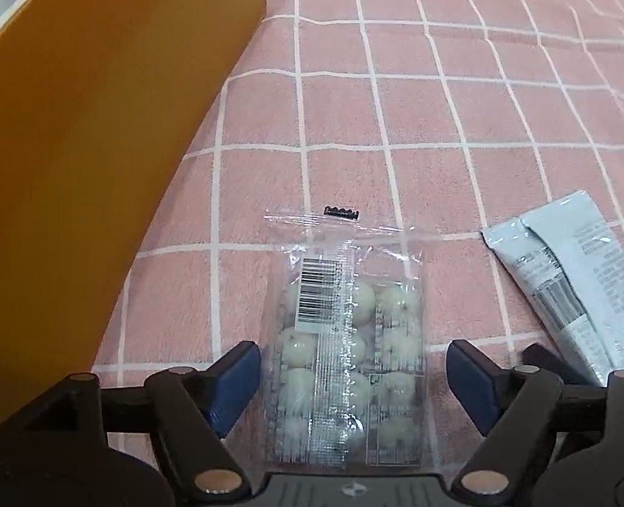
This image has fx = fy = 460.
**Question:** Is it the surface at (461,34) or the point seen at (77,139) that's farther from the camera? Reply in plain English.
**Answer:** Of the surface at (461,34) and the point seen at (77,139), the one with the larger depth is the surface at (461,34).

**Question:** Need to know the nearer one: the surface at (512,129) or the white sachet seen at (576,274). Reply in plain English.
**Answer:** Measured from the camera, the closer of the surface at (512,129) and the white sachet seen at (576,274) is the white sachet seen at (576,274).

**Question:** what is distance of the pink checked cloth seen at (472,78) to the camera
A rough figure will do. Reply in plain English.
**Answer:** The camera sees the pink checked cloth seen at (472,78) at a depth of 221 millimetres.

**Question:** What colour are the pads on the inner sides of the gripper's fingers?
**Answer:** Dark blue

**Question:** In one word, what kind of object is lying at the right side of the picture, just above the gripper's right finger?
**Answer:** Packet

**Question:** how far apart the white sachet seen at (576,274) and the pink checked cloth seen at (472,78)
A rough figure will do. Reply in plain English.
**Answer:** The distance separating the white sachet seen at (576,274) and the pink checked cloth seen at (472,78) is roughly 120 millimetres.

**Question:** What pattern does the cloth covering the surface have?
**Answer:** A grid of white lines

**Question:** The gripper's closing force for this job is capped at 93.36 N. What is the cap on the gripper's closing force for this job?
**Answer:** The closing force is capped at 93.36 N.

